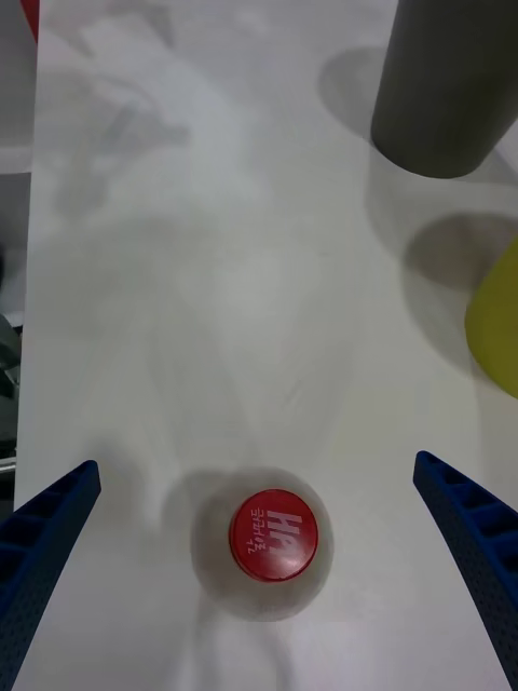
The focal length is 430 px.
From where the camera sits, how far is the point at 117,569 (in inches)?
12.36

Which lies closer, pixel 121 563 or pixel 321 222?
pixel 121 563

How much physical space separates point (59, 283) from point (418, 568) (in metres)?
0.41

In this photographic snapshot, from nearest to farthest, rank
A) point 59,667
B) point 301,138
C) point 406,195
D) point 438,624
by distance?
1. point 59,667
2. point 438,624
3. point 406,195
4. point 301,138

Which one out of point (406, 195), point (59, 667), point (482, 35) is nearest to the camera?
point (59, 667)

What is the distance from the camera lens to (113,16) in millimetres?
632

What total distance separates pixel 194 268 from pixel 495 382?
1.042ft

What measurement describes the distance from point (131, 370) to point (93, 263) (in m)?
0.13

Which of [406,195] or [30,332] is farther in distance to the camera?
[406,195]

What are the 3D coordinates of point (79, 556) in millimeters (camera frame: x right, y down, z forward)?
(-131, 156, 315)

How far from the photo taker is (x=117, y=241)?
0.45m

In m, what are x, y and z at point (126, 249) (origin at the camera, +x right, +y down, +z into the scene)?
(-0.134, -0.104, 0.444)

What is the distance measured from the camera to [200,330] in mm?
410

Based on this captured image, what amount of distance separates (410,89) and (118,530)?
1.687ft

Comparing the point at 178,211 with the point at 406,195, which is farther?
the point at 406,195

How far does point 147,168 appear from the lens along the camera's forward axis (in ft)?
1.64

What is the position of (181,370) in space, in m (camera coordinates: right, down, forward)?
(-0.067, 0.020, 0.390)

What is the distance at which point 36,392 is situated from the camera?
0.37 m

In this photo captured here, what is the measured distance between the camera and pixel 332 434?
0.37m

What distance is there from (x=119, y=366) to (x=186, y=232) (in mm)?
169

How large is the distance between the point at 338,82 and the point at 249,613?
2.138 feet

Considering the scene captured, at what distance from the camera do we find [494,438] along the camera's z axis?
1.246 feet

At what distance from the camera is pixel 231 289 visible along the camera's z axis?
0.43 metres
